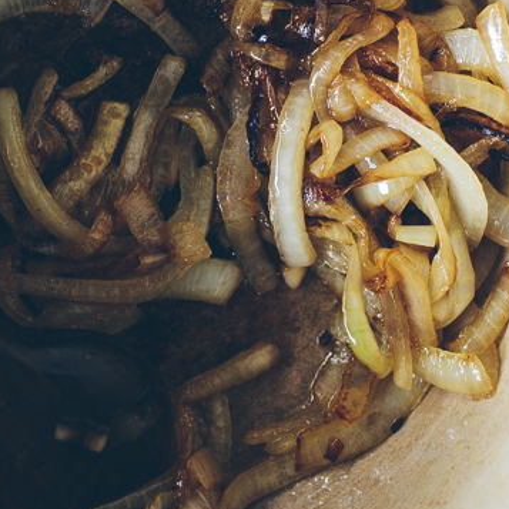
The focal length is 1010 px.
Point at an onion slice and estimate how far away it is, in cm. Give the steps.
Pixel: (291, 178)
Edge pixels: (290, 267), (297, 80)
Apparent span = sqrt((297 - 290)^2 + (267 - 80)^2) = 187 px
Actual span ≈ 4.3 cm
Distance from the camera = focal length * actual span / apparent span = 1010 * 4.3 / 187 = 23.2 cm
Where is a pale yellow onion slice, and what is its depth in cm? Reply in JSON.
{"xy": [264, 484], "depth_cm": 23.5}
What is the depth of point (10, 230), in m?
0.25
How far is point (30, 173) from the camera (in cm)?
23.6
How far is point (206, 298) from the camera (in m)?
0.24
